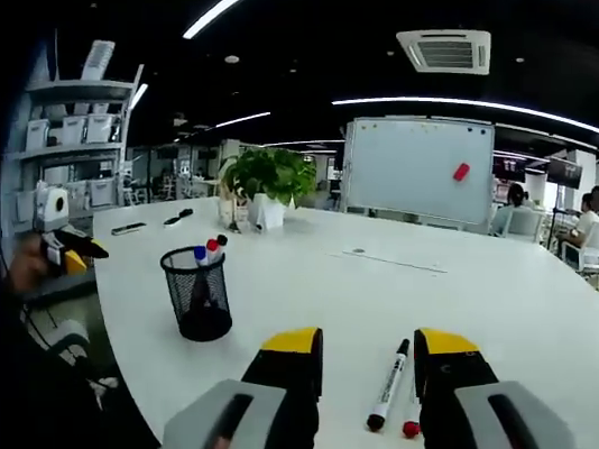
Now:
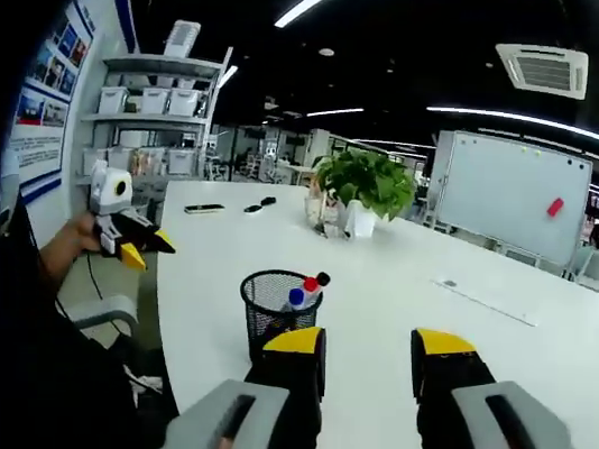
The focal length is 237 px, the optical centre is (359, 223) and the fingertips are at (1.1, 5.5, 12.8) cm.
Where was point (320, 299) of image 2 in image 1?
[223, 258]
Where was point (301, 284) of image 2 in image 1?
[205, 246]
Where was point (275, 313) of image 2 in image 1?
[190, 272]
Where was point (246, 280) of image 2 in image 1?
[164, 257]
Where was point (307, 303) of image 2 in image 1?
[211, 260]
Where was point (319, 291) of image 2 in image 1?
[220, 251]
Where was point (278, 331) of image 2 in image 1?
[202, 302]
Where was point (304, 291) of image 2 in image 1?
[206, 249]
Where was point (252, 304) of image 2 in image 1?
[171, 270]
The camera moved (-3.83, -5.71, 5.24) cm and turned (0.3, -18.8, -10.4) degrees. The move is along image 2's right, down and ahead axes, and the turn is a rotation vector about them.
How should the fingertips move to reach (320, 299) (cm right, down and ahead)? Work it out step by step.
Match in image 1: (223, 258)
Lens distortion: large, but it mostly cancels out here
Corrected for the turn = (223, 258) rotated by (-0.3, 18.8, 10.4) degrees = (309, 239)
Parallax in y = 239 - 299 = -60 px
Pixels from centre = 239 - 223 = 16 px
Depth = (focal length * move down - pixels from centre * move ahead) / parallax = (237 * (-5.71) - 16 * 5.24) / (-60) = (-1353.27 - 83.84) / (-60) = -1437.11 / (-60) = 24.0 cm
Right of the camera: about -4.1 cm
Down from the camera: about 8.1 cm
Offset = (right, down, depth) - fingertips = (-4.1, 8.1, 24.0) - (1.1, 5.5, 12.8) = (-5.2, 2.6, 11.2) cm
Would closing now pinch that exact spot? no
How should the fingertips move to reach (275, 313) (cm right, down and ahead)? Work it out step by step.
Match in image 1: (190, 272)
Lens distortion: too large to triangulate
Estimated depth: about 19.1 cm
Right of the camera: about -7.5 cm
Down from the camera: about 8.1 cm
Offset = (right, down, depth) - fingertips = (-7.5, 8.1, 19.1) - (1.1, 5.5, 12.8) = (-8.6, 2.6, 6.3) cm
Would closing now pinch that exact spot? no
